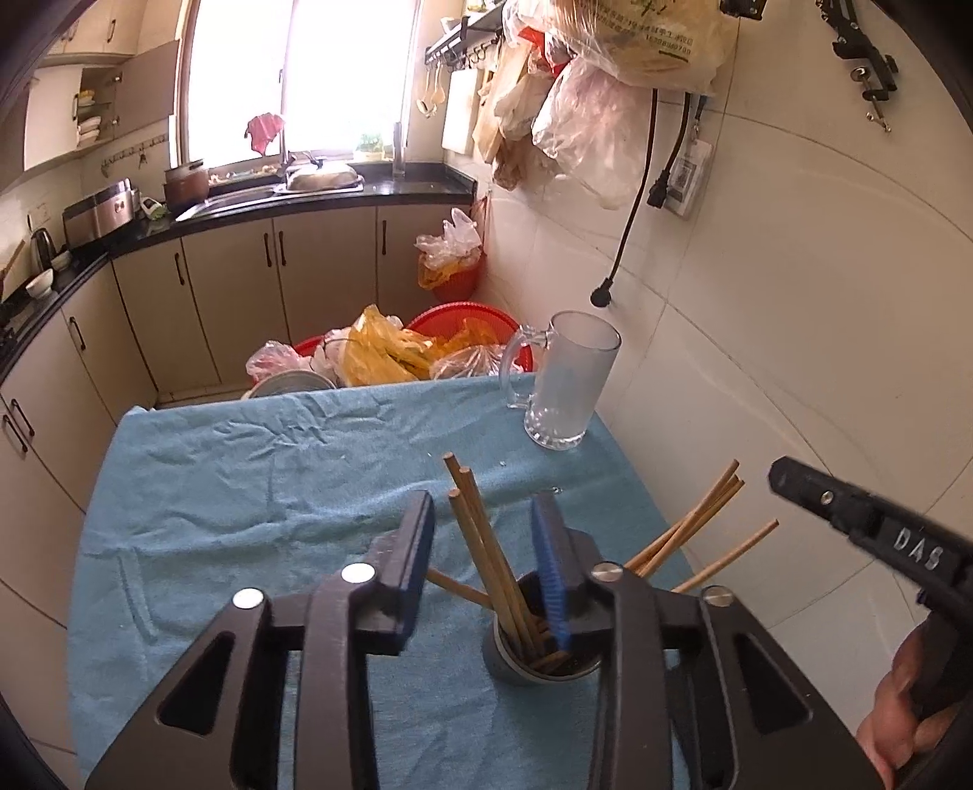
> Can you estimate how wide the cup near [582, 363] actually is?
It measures about 11.7 centimetres.
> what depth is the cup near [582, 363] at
Roughly 37.4 centimetres from the viewpoint.
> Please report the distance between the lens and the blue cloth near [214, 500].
31.8 centimetres.
